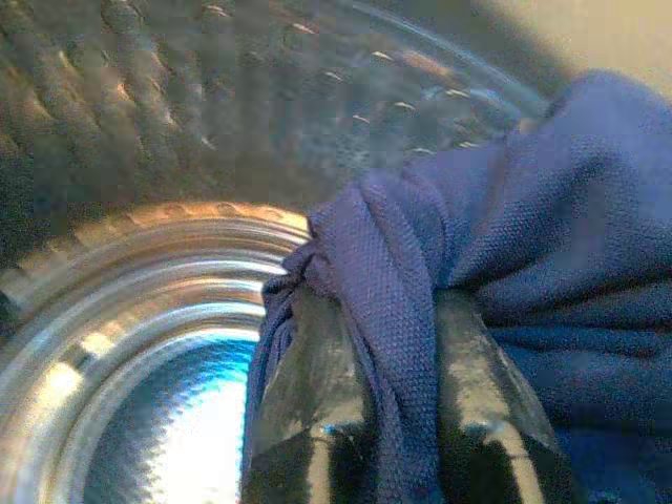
foreground pick, the steel drum near (135,316) vs the point at (352,237): point at (352,237)
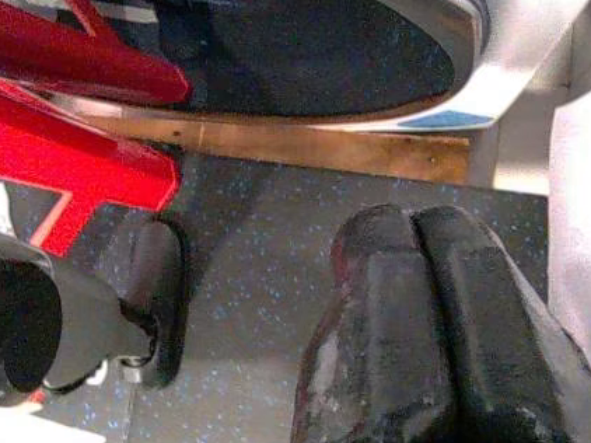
foreground pick, the point at (21,317) vs the point at (203,232): point at (21,317)
